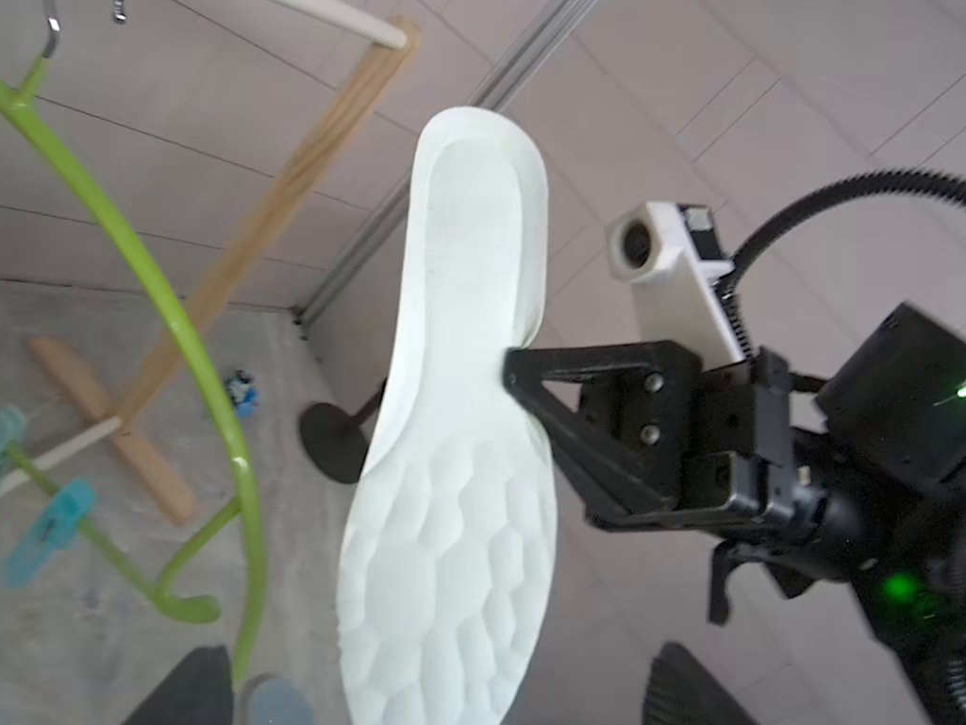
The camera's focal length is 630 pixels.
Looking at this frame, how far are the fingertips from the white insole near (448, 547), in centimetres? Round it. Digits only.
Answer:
14
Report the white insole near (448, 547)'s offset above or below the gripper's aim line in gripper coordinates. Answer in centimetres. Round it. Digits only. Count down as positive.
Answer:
9
